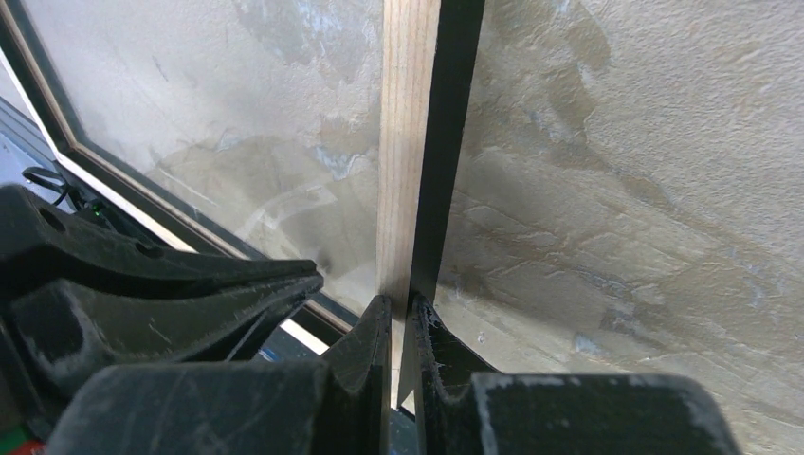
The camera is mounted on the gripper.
The axial distance from the jaws to the pane at 222,90 is 3.3 inches.
The off-center distance of the pane at 222,90 from the gripper centerline is 3.1 inches left.
